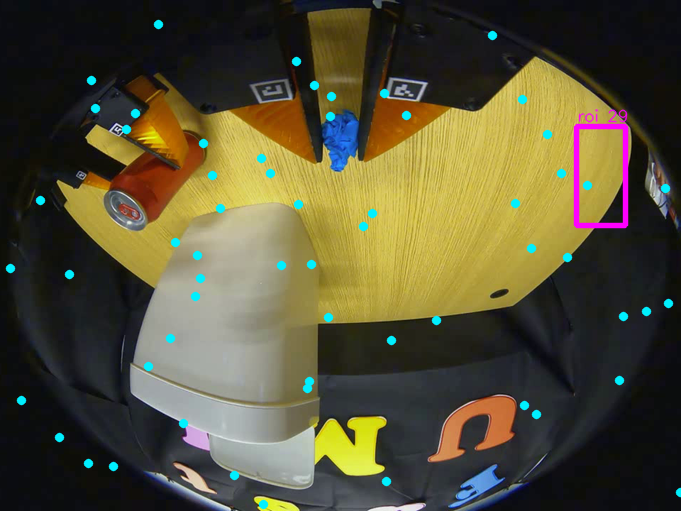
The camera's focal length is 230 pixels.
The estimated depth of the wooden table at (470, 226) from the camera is 299 millimetres.
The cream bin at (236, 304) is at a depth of 171 millimetres.
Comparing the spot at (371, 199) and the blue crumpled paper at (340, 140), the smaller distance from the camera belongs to the blue crumpled paper at (340, 140).
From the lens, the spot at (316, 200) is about 265 millimetres away.
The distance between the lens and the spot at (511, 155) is 186 millimetres.
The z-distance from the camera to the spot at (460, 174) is 222 millimetres.
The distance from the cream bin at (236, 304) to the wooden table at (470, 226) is 325 millimetres.
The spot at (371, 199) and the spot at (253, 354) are 224 millimetres apart.
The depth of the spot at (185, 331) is 155 millimetres.
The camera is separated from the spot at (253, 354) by 145 millimetres.
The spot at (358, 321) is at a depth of 653 millimetres.
